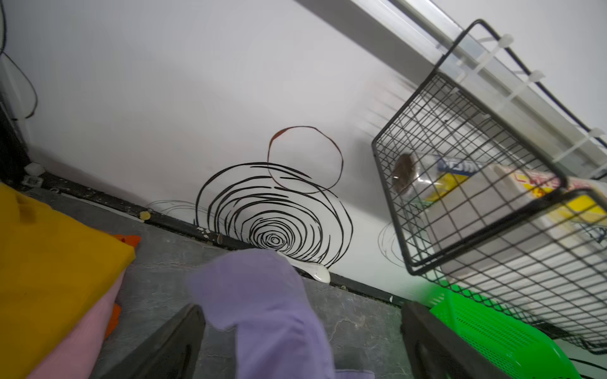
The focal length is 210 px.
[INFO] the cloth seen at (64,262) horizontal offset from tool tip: left 24 cm
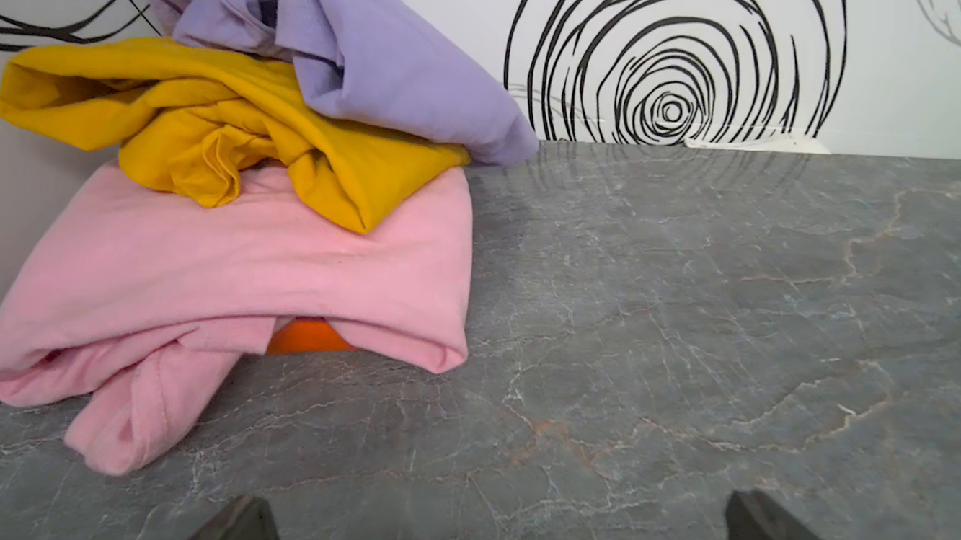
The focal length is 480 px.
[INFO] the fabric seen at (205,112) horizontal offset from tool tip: left 14 cm
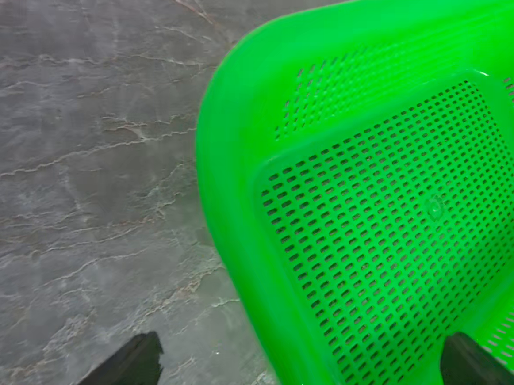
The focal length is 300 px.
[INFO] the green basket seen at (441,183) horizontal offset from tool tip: right 12 cm
